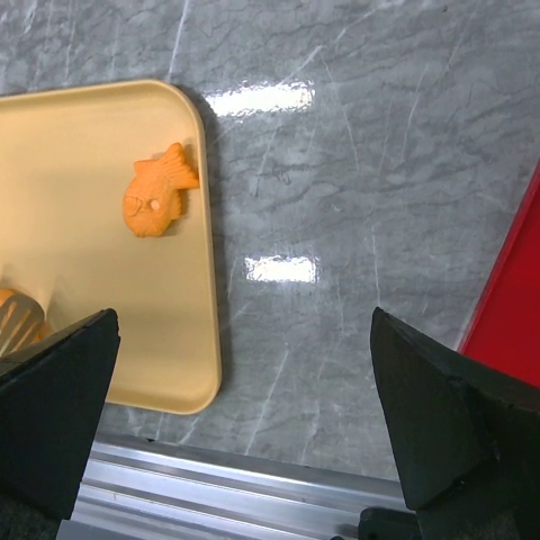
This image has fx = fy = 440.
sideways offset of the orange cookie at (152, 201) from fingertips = Left: 6 cm.
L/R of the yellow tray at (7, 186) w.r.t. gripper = Left.
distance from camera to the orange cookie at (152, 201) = 27 cm.
